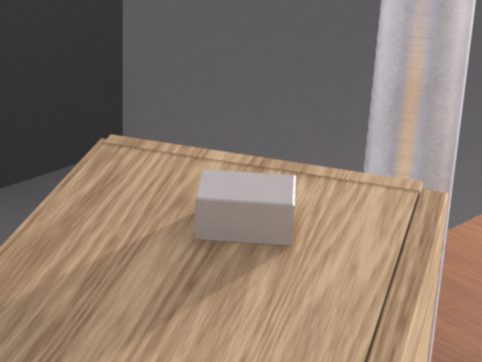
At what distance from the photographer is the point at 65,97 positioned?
3.85 meters

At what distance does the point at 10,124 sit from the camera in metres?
3.74

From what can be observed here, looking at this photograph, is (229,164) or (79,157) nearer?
(229,164)

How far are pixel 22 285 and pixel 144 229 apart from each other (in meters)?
0.07

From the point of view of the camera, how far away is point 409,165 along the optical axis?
94.1 centimetres

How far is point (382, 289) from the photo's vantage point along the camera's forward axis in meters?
0.55

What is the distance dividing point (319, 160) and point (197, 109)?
1.855 feet

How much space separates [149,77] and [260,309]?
419.7cm

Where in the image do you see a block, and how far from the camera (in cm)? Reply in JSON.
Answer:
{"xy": [245, 207], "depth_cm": 57.5}

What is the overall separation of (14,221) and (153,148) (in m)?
3.01

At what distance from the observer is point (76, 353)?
1.628 feet

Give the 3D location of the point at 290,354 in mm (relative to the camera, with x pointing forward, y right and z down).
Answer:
(502, 20, 70)

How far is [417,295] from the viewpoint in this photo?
548 millimetres

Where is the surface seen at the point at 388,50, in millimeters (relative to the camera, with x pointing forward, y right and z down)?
(930, 110, -98)

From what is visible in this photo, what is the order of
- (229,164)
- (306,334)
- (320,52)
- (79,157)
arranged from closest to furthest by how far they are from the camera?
(306,334), (229,164), (79,157), (320,52)

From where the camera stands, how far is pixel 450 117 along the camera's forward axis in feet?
3.08

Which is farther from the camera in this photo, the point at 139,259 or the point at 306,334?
the point at 139,259

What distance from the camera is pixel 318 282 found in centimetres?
55.4
